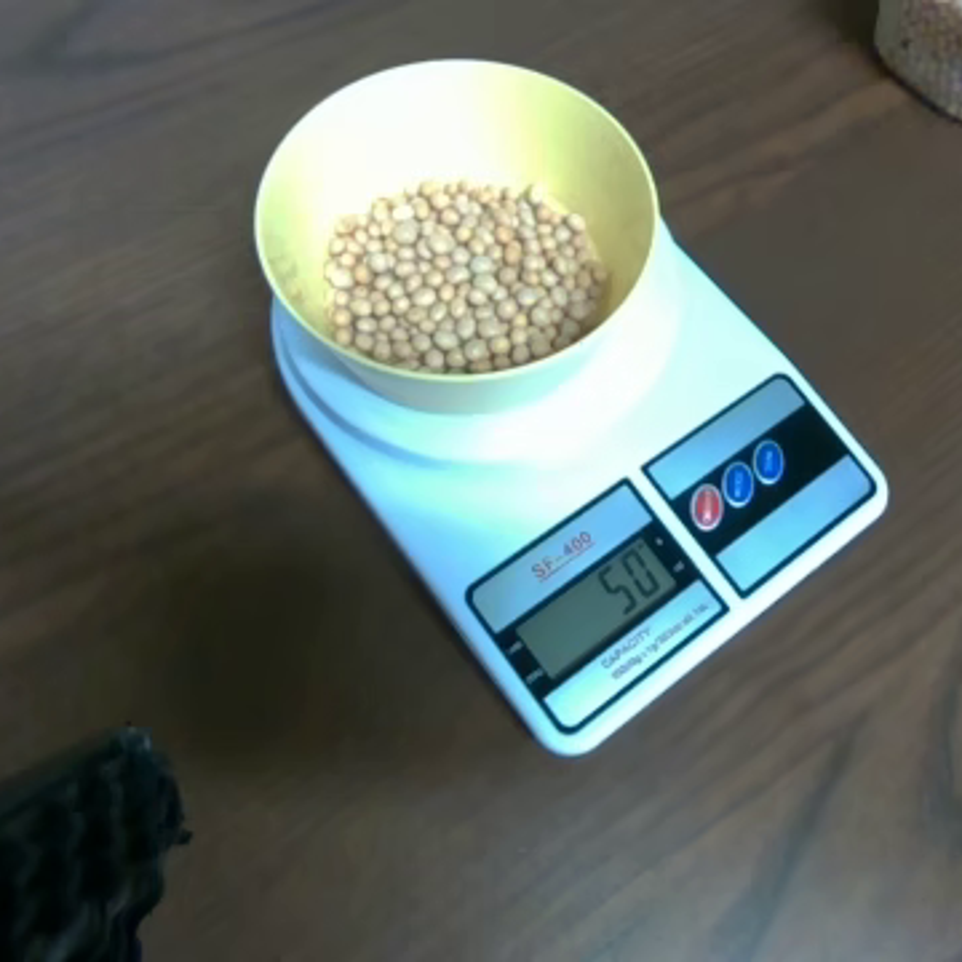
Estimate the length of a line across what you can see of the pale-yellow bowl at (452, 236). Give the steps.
Actual span ≈ 11.8 cm
Opposite edges: (257, 236), (653, 236)
Span in the image = 653 − 257 = 396 px
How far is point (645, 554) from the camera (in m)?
0.28
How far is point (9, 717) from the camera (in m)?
0.26
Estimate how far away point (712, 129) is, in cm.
39.4
